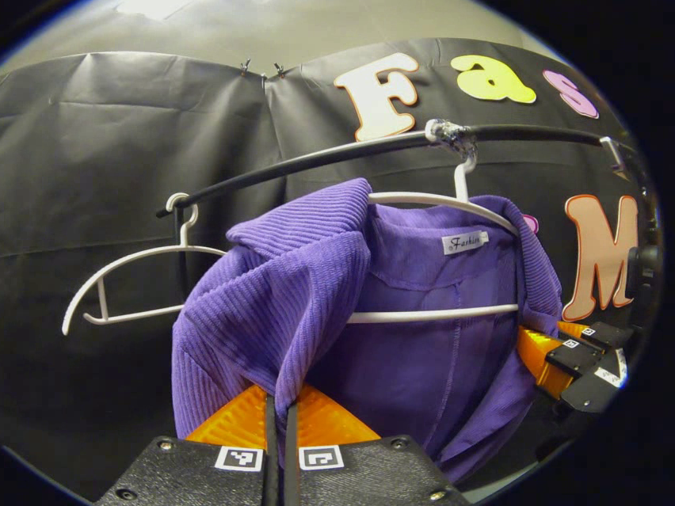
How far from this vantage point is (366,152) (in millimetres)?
217

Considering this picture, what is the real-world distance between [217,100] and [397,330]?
78.6 cm

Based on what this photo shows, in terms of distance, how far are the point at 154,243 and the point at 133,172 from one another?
178 mm

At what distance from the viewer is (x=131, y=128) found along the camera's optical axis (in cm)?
34.8

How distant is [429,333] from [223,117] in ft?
2.411

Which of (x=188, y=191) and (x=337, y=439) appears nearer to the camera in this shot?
(x=337, y=439)

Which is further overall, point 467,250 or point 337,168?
point 337,168

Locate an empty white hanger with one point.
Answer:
(132,282)

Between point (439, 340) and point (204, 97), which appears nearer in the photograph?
point (439, 340)

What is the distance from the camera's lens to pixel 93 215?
28.2 centimetres

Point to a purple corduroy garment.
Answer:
[283,306]

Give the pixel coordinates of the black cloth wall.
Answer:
[53,196]

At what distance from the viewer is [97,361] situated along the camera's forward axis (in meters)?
0.249

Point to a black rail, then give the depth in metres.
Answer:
[330,158], 0.227 metres

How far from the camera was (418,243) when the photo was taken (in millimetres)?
183

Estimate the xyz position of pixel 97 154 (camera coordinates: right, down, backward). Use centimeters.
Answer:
(-44.0, -23.3, -28.4)

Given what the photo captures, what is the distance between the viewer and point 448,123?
18.3cm

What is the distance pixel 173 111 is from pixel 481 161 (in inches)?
28.84

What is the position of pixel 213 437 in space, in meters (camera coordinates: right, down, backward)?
(-0.041, 0.079, -0.062)

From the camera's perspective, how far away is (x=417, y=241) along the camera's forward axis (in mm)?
183

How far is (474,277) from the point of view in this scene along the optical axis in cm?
20.0
